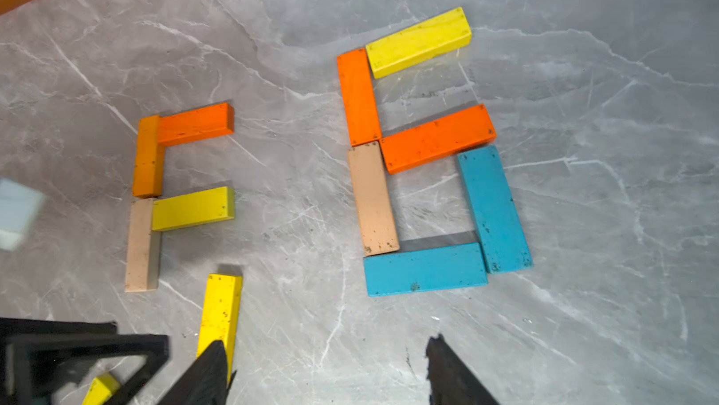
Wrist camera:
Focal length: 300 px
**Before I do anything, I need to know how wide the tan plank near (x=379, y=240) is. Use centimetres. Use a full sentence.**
The tan plank near (x=379, y=240) has a width of 2.8 cm.

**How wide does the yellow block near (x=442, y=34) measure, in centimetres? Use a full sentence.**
The breadth of the yellow block near (x=442, y=34) is about 3.3 cm.

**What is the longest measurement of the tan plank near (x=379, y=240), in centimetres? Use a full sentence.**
Measured end to end, the tan plank near (x=379, y=240) is approximately 9.0 cm.

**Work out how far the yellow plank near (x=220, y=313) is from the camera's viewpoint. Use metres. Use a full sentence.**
The z-distance from the camera to the yellow plank near (x=220, y=313) is 0.276 m.

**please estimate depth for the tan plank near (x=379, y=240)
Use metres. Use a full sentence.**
From the viewpoint of this photo, the tan plank near (x=379, y=240) is 0.248 m away.

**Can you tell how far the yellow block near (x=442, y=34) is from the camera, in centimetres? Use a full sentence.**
The distance between the lens and the yellow block near (x=442, y=34) is 27.2 cm.

